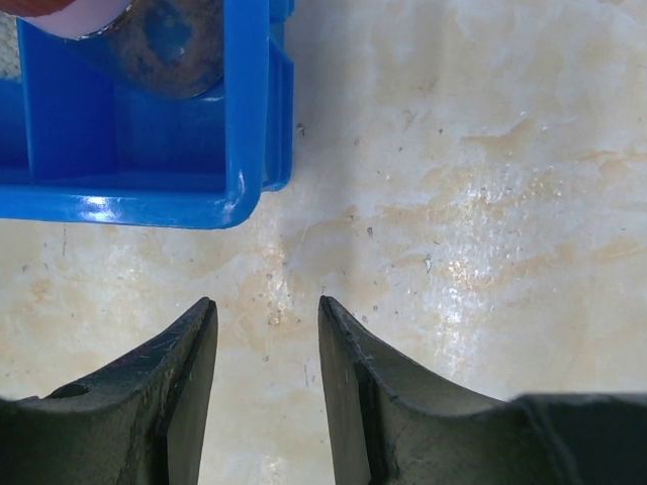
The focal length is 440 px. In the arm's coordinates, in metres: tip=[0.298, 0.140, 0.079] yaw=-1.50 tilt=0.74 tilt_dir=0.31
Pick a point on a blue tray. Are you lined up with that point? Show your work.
Blue tray: at (44, 149)
Spot straight below the gripper: (297, 267)
Error right in the picture ≈ -0.087 m
Error up in the picture ≈ 0.052 m
Picture right, in the arm's axes = (cos(yaw), sin(yaw)) = (cos(-1.50), sin(-1.50)) = (0.071, -0.997)
Picture up, in the arm's axes = (-sin(yaw), cos(yaw)) = (0.997, 0.071)
Move = error right × picture right + error up × picture up = -0.087 × (0.071, -0.997) + 0.052 × (0.997, 0.071) = (0.046, 0.090) m
Target = tip + move = (0.298, 0.140) + (0.046, 0.090) = (0.344, 0.230) m
Distance to move = √(0.046² + 0.090²) = 0.101 m
Lined up (within 0.02 m)? 0.101 ≥ 0.02, so no
